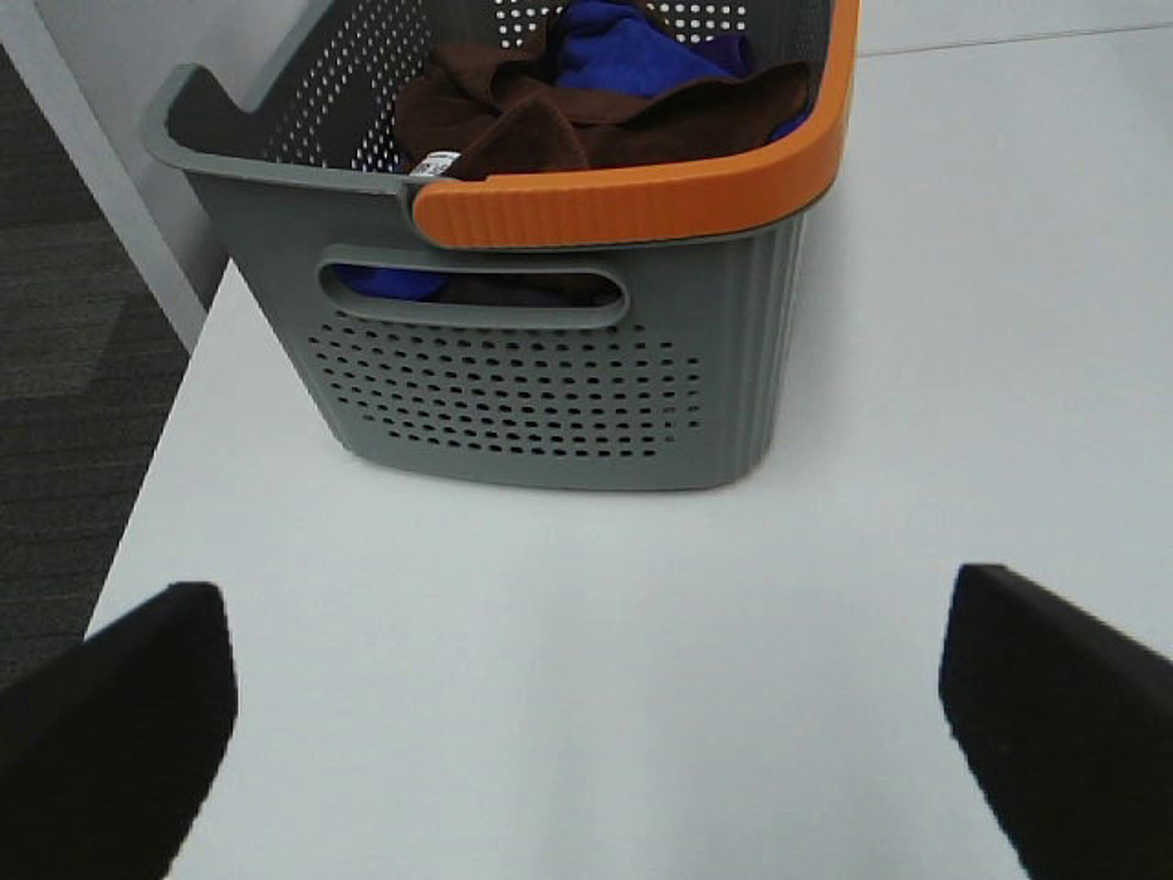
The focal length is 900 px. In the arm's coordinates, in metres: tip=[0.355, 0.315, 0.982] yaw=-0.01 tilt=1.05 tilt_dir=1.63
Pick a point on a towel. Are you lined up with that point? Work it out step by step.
Towel: pixel (550, 129)
Where the gripper would land, going straight down: below the picture
Offset right in the picture ≈ -0.032 m
Offset up in the picture ≈ 0.357 m
Picture right, in the arm's axes = (cos(yaw), sin(yaw)) = (cos(-0.01), sin(-0.01)) = (1.000, -0.010)
Picture up, in the arm's axes = (-sin(yaw), cos(yaw)) = (0.010, 1.000)
Move = offset right × picture right + offset up × picture up = -0.032 × (1.000, -0.010) + 0.357 × (0.010, 1.000) = (-0.028, 0.357) m
Goal = tip + move = (0.355, 0.315) + (-0.028, 0.357) = (0.327, 0.672) m
Distance to move = √((-0.028)² + 0.357²) = 0.358 m
Lined up (within 0.02 m)? 0.358 ≥ 0.02, so no
